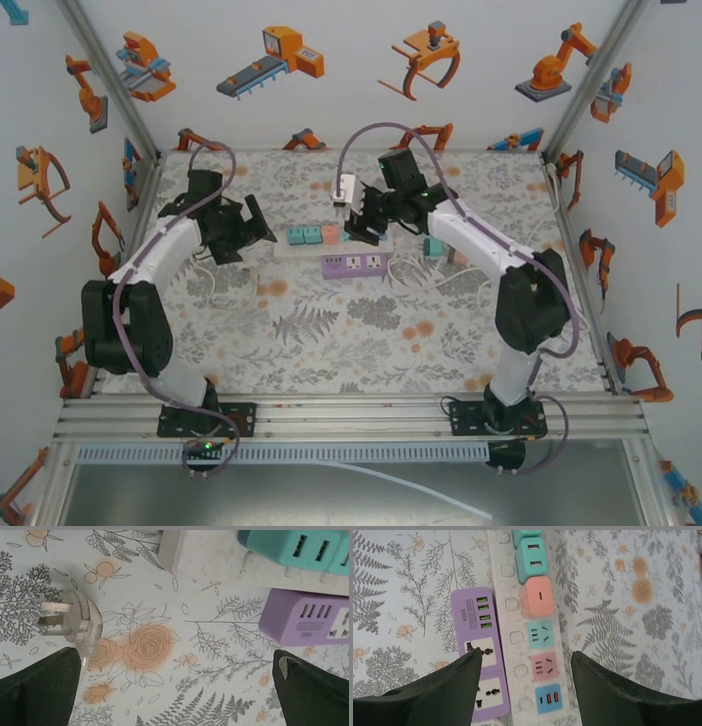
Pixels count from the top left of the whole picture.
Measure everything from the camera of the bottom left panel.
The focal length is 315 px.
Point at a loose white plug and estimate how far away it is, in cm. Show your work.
Location: (71, 619)
Edges: (62, 635), (89, 599)
Apparent size = √((89 − 62)² + (635 − 599)²) = 45 px
Real size ≈ 2.9 cm
Distance from the camera = focal length × real size ÷ apparent size = 315 × 2.9 ÷ 45 = 20.3 cm
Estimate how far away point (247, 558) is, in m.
0.218
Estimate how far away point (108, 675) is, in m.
0.254
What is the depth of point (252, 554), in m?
0.218
